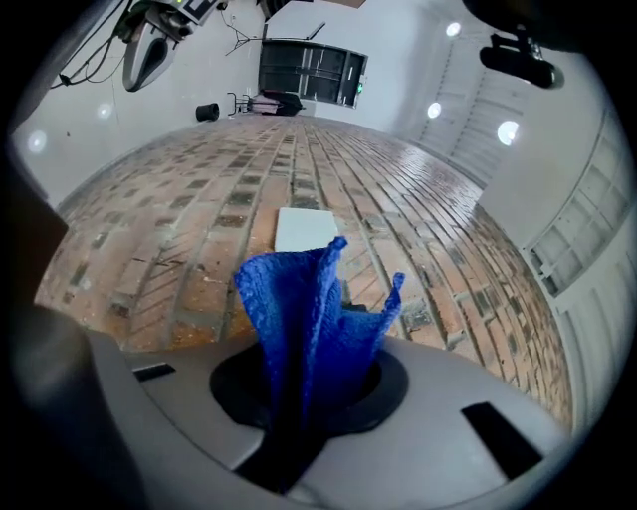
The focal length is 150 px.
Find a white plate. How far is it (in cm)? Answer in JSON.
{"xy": [305, 228], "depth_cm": 21.1}
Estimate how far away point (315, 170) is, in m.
0.385
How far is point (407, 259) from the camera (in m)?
0.217
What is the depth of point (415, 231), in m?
0.273
